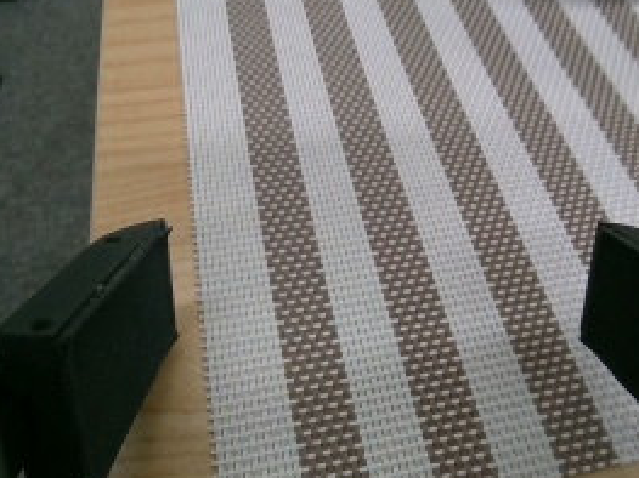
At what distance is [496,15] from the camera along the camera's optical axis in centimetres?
15.5

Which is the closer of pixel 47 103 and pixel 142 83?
pixel 142 83

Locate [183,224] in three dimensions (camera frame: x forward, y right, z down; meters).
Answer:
(0.118, -0.030, -0.003)

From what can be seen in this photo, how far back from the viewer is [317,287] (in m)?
0.111

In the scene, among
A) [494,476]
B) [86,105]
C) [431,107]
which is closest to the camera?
[494,476]

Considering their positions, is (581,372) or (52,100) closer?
(581,372)

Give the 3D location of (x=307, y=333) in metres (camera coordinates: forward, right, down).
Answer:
(0.106, -0.002, 0.019)

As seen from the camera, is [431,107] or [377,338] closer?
[377,338]

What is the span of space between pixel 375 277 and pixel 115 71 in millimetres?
89

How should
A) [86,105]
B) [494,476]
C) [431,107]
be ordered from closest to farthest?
[494,476] → [431,107] → [86,105]

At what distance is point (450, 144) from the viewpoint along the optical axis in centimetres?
13.0

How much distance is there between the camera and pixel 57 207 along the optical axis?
0.902 metres

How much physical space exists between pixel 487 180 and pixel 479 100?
26mm

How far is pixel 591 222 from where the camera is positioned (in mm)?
120

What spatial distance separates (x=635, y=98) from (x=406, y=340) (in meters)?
0.097

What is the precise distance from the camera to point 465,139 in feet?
0.431

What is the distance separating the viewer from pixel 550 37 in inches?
5.96

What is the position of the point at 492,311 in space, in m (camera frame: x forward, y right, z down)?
(0.109, 0.036, 0.015)

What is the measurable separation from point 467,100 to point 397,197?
38 millimetres

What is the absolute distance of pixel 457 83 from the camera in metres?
0.141

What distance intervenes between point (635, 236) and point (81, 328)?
0.266 feet

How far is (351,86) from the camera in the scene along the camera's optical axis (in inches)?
5.48
